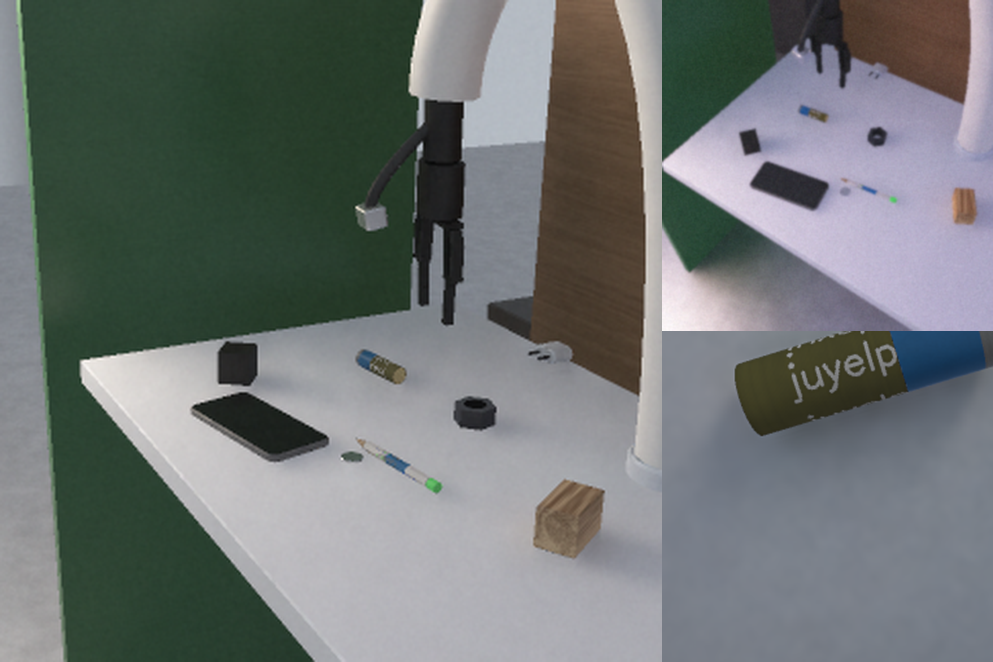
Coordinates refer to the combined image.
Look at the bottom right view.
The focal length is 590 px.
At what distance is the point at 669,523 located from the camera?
0.627 ft

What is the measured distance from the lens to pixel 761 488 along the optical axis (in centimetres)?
18.4

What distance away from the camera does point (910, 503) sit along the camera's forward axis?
0.591ft

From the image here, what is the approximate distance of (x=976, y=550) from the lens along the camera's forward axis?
18.2 cm

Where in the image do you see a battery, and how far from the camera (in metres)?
(870, 362), 0.149 metres

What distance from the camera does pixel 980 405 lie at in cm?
16.9
